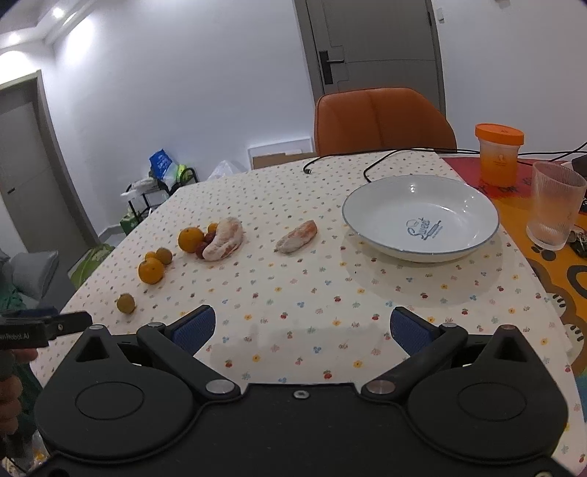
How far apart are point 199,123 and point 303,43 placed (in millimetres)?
909

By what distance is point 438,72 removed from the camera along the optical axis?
4.480 ft

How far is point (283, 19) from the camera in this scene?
1.304 metres

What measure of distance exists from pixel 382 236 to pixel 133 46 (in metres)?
2.292

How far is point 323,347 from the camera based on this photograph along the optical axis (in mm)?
225

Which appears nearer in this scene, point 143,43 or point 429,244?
point 429,244

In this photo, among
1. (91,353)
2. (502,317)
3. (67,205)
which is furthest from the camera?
(67,205)

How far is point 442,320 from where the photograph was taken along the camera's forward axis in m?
0.219

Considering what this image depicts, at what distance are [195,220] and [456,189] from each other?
1.503 feet

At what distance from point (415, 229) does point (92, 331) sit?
34.6 cm

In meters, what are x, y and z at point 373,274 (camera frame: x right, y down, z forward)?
(0.077, 0.034, 0.291)

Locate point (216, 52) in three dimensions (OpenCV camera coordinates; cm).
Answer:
(-57.2, -127.4, 144.8)

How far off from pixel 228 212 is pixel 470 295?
421mm

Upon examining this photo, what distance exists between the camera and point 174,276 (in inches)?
14.08

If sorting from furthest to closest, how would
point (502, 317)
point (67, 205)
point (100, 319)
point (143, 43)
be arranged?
point (67, 205)
point (143, 43)
point (100, 319)
point (502, 317)

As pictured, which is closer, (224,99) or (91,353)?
(91,353)

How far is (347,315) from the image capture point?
0.251 m

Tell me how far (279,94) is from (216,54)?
53.6 cm

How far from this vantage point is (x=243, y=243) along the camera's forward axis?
39.5 cm

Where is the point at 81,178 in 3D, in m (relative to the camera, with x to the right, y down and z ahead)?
(-2.200, -0.639, 2.029)

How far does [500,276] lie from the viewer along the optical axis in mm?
240

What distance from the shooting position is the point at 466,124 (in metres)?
1.265

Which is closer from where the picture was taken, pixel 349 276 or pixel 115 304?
pixel 349 276
